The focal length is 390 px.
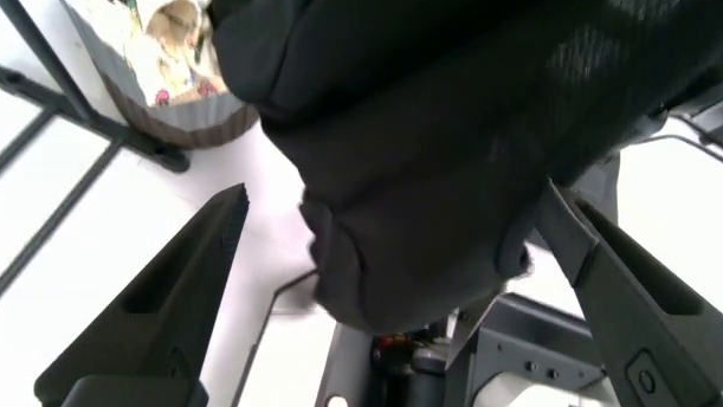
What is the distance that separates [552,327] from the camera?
13.35 inches

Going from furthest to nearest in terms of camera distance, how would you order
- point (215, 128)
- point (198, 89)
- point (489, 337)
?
point (215, 128) > point (198, 89) > point (489, 337)

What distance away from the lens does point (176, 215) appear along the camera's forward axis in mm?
762

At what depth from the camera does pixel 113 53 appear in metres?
0.546

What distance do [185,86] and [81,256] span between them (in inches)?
18.81

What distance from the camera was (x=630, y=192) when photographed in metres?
1.073

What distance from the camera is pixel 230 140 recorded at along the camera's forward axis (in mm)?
844

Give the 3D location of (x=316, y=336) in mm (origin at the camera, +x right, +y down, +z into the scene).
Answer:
(-59, 175, 506)

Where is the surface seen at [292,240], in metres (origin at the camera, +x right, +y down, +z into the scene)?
(-0.142, 0.078, 0.806)

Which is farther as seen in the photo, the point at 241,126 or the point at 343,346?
the point at 241,126

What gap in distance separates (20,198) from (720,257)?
1672 mm

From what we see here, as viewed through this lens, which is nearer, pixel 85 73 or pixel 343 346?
pixel 343 346

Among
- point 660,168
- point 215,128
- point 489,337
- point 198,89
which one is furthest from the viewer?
point 660,168

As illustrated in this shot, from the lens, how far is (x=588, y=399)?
329 mm

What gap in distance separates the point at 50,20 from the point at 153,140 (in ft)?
1.239

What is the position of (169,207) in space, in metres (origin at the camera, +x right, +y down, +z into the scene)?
(-0.379, 0.008, 0.765)

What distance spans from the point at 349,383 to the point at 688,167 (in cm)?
125.2

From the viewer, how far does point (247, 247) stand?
30.69 inches

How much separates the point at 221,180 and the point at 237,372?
0.380 metres

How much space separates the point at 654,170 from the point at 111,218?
4.570ft

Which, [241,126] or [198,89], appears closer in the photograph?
[198,89]

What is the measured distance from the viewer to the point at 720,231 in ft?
3.614

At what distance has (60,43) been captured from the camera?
32.50 inches
